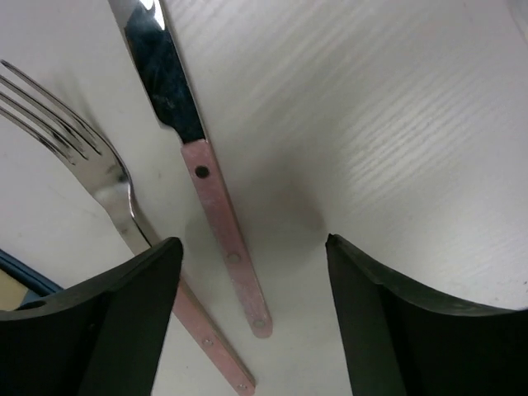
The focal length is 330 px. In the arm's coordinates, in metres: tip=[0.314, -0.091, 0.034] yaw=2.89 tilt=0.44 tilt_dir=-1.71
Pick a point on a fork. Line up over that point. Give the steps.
Fork: pixel (81, 148)
Going straight down, the gripper lands at: (256, 230)
Offset right in the picture ≈ -0.073 m
Offset up in the picture ≈ 0.043 m
Picture right, in the arm's axes = (cos(yaw), sin(yaw)) = (cos(2.89), sin(2.89)) = (-0.969, 0.249)
Picture up, in the arm's axes = (-sin(yaw), cos(yaw)) = (-0.249, -0.969)
Move = offset right × picture right + offset up × picture up = -0.073 × (-0.969, 0.249) + 0.043 × (-0.249, -0.969) = (0.060, -0.060) m
Goal = tip + move = (0.314, -0.091) + (0.060, -0.060) = (0.374, -0.151) m
Distance to move = √(0.060² + (-0.060)²) = 0.085 m
Already lined up (within 0.02 m)? 0.085 ≥ 0.02, so no
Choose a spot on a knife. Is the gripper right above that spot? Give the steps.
Knife: pixel (142, 21)
Going straight down, the gripper lands at: (256, 230)
Offset right in the picture ≈ -0.038 m
Offset up in the picture ≈ 0.090 m
Picture right, in the arm's axes = (cos(yaw), sin(yaw)) = (cos(2.89), sin(2.89)) = (-0.969, 0.249)
Picture up, in the arm's axes = (-sin(yaw), cos(yaw)) = (-0.249, -0.969)
Move = offset right × picture right + offset up × picture up = -0.038 × (-0.969, 0.249) + 0.090 × (-0.249, -0.969) = (0.014, -0.097) m
Goal = tip + move = (0.314, -0.091) + (0.014, -0.097) = (0.328, -0.188) m
Distance to move = √(0.014² + (-0.097)²) = 0.098 m
Lined up (within 0.02 m)? 0.098 ≥ 0.02, so no
